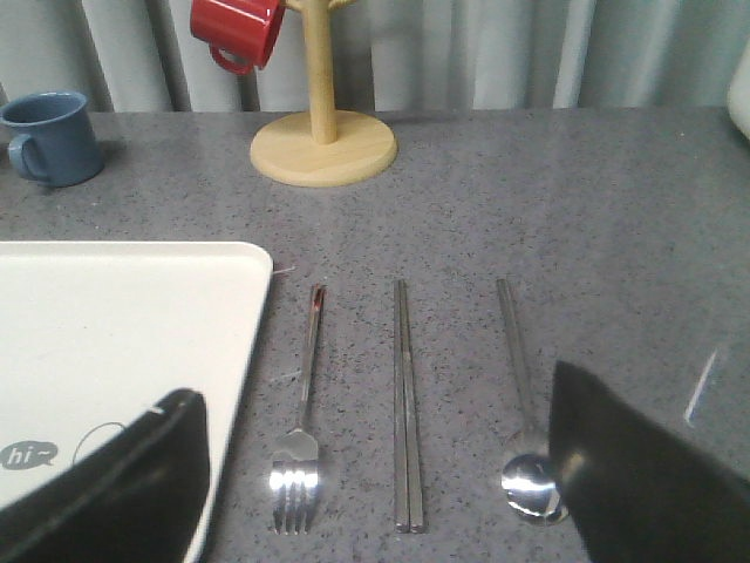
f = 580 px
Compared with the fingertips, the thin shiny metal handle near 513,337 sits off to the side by 9 cm to the right.
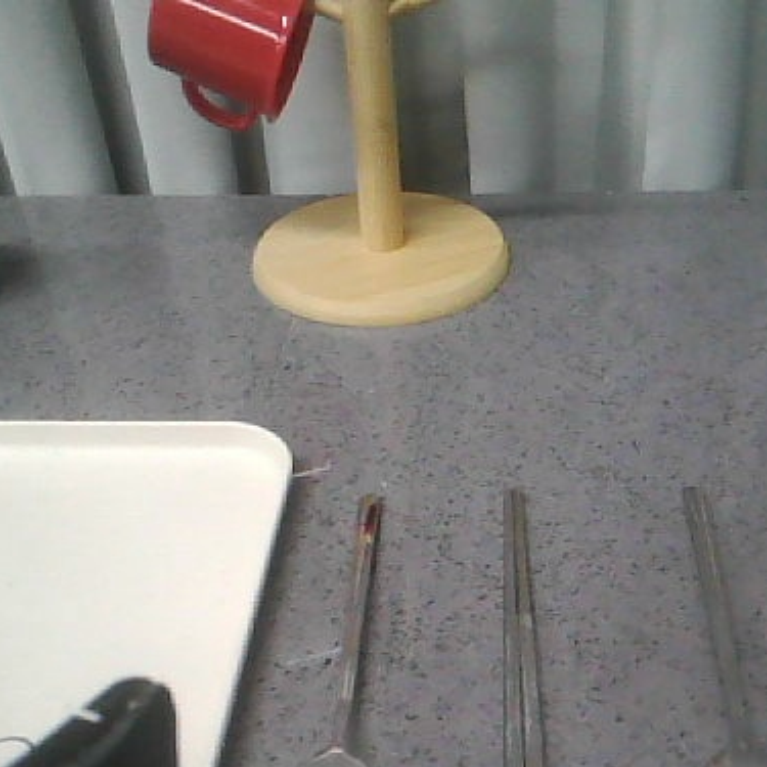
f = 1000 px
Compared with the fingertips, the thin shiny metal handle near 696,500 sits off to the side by 9 cm to the right.
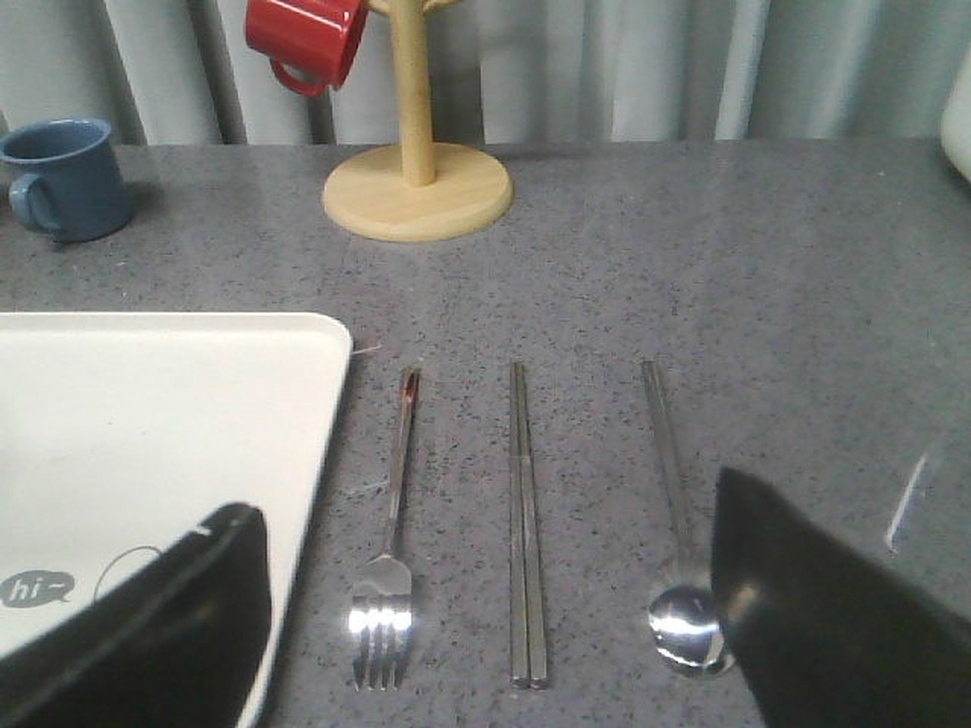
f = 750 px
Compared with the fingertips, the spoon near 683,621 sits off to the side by 8 cm to the right.
